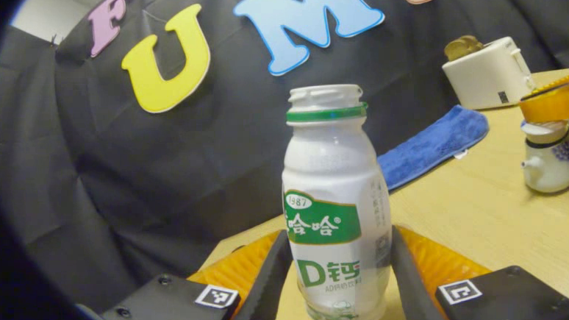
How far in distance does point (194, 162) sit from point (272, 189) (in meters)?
0.260

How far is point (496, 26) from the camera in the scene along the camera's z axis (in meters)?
0.448

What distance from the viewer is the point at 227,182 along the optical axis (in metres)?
0.702

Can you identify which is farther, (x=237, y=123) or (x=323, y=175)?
(x=237, y=123)

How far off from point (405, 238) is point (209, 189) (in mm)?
677

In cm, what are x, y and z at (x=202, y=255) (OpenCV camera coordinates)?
(-31.8, 40.6, 77.6)

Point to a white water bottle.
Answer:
(335, 206)

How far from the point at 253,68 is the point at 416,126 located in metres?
0.512

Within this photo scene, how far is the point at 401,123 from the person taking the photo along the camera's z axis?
598 millimetres

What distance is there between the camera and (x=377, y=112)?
0.600 metres

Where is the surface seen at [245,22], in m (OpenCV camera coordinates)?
(-0.142, -0.459, 0.594)

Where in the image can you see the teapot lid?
(543,129)

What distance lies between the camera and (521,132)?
0.266m

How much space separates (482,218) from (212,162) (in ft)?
2.199

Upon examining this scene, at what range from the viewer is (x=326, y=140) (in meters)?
0.097

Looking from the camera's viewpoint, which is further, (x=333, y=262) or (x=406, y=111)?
(x=406, y=111)

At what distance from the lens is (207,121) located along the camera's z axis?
67.0cm

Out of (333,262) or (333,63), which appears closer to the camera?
(333,262)

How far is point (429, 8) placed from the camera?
49.6 centimetres
